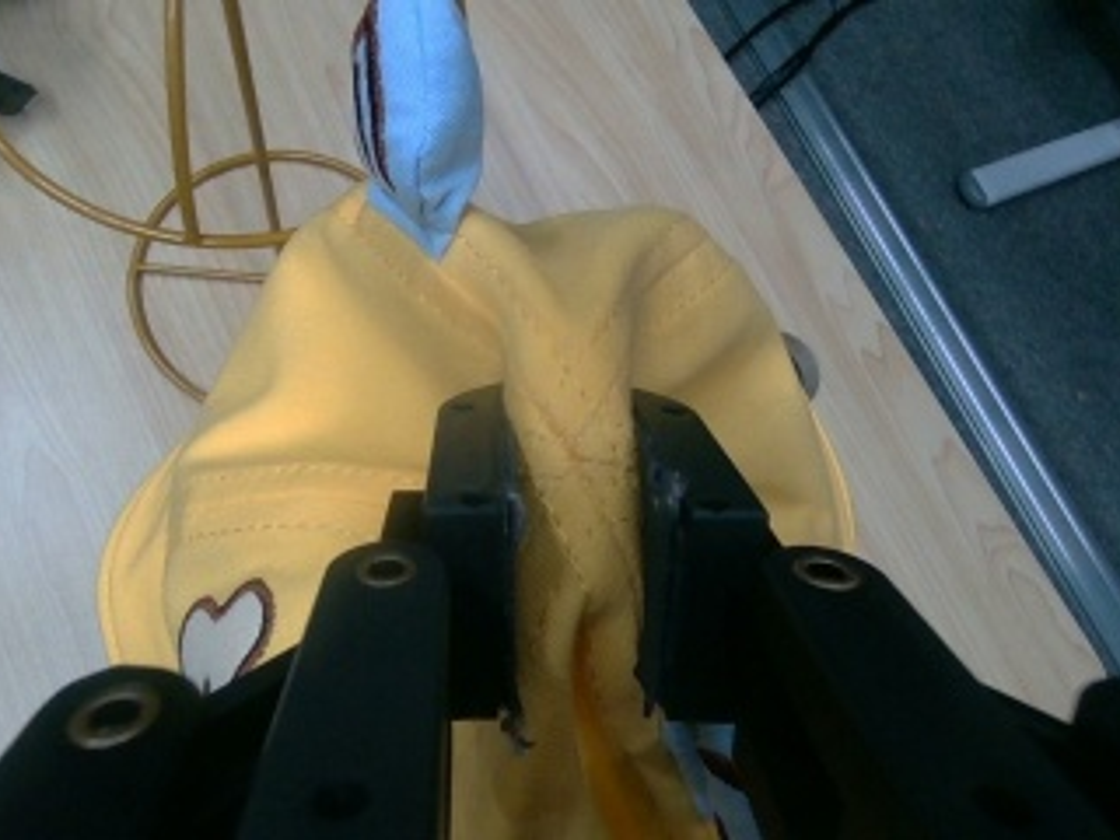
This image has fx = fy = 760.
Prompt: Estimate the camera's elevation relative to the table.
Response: 39.1 centimetres

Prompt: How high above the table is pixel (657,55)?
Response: 0.0 centimetres

